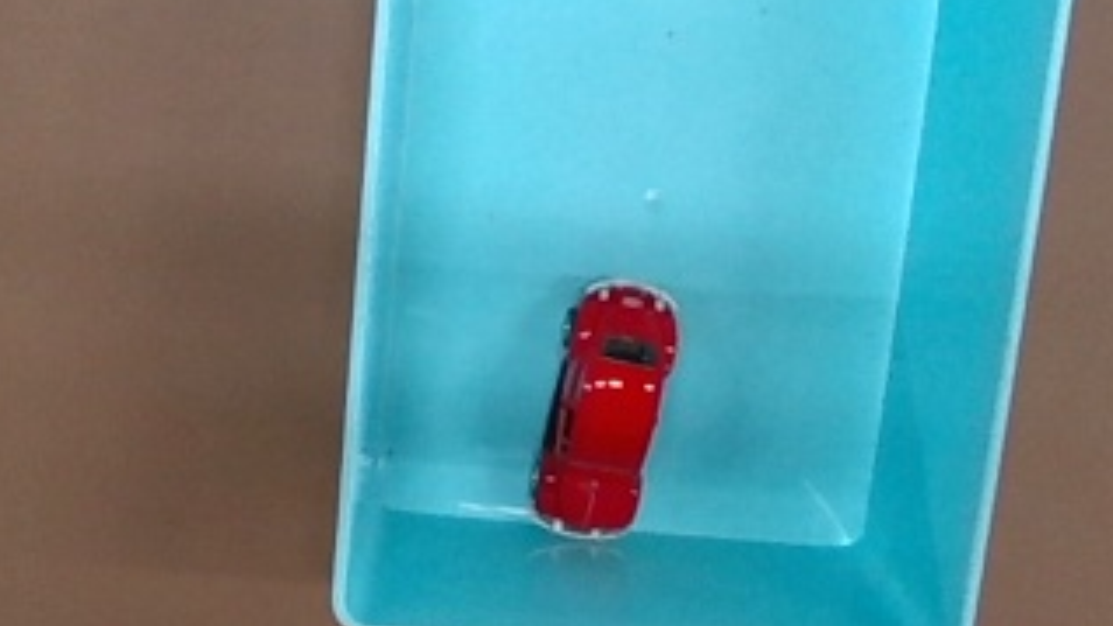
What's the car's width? approx. 4.2 cm
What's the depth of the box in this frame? approx. 57.5 cm
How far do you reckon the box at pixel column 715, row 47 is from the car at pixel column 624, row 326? approx. 12.5 cm
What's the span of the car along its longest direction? approx. 10.9 cm
